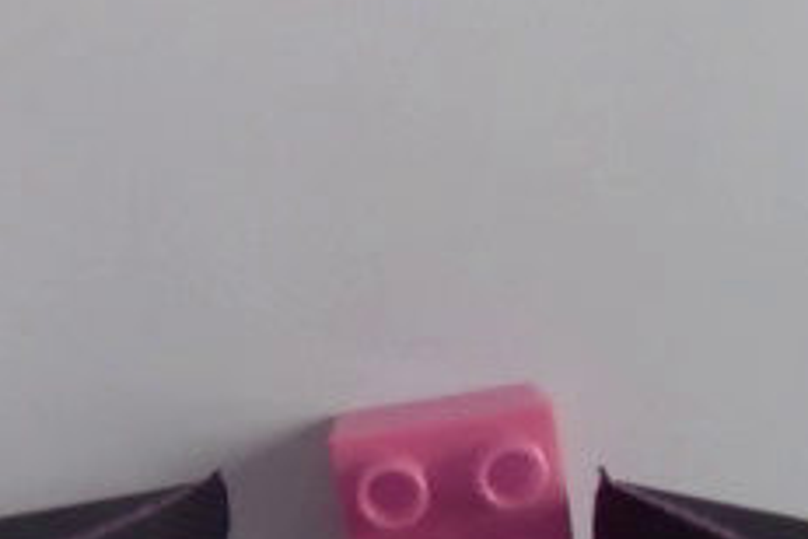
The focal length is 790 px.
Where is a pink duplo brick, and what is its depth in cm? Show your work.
Position in the image: (445, 467)
Endpoints: (346, 530), (564, 494)
Span in pixels = sqrt((564 - 346)**2 + (530 - 494)**2) = 221 px
Physical span ~ 3.0 cm
Depth = focal length * physical span / span in pixels = 790 * 3.0 / 221 = 10.7 cm
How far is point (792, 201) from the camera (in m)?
0.121
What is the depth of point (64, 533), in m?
0.068
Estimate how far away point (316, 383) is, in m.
0.123
